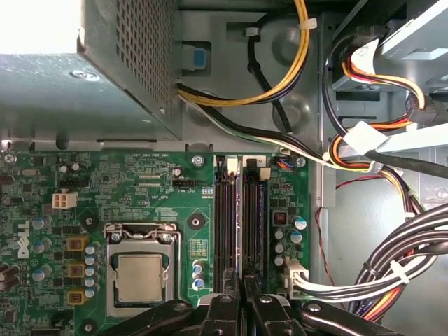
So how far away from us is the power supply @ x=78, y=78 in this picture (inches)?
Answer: 2.7 inches
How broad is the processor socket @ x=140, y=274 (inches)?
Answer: 1.3 inches
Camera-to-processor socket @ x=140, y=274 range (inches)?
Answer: 7.5 inches
